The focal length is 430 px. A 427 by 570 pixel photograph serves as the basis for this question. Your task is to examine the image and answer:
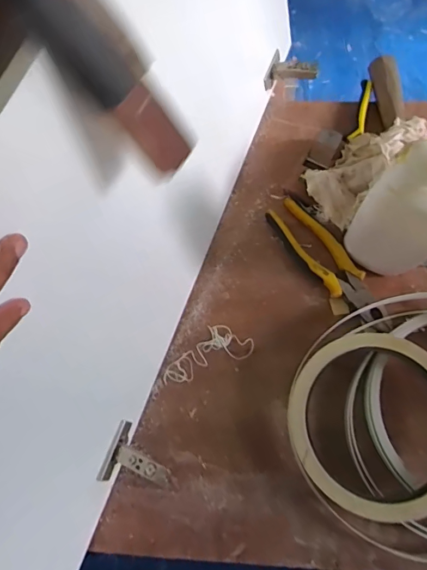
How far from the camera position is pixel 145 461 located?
464 millimetres

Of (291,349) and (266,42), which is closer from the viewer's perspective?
(291,349)

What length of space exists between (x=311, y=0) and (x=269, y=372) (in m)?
1.819

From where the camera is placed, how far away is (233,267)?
582 mm

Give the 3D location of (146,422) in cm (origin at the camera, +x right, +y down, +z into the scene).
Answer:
(-8.1, 16.4, 53.0)

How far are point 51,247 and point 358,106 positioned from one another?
48.0cm

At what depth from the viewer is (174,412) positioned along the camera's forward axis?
0.531m

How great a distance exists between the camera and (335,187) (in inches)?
21.56

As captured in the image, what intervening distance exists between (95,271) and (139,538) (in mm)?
306

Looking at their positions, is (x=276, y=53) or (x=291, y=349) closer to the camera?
(x=291, y=349)

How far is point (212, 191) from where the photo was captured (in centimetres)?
56.6

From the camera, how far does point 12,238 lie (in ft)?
0.873

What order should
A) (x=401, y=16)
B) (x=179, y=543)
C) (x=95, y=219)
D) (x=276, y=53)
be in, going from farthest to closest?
(x=401, y=16) → (x=276, y=53) → (x=95, y=219) → (x=179, y=543)

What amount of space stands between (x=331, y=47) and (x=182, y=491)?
1727 mm

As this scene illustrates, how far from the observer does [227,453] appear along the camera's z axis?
1.700ft

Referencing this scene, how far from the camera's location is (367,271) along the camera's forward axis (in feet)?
1.855

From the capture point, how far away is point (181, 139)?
317 mm

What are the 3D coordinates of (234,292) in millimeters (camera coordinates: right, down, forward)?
(28, 9, 573)

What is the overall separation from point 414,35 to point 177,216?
64.33 inches

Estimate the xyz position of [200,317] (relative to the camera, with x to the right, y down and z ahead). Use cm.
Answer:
(-1.7, 4.1, 56.2)

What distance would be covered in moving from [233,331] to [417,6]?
1.825 meters

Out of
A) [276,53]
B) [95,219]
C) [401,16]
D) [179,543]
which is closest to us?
[179,543]

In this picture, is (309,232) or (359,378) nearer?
(359,378)
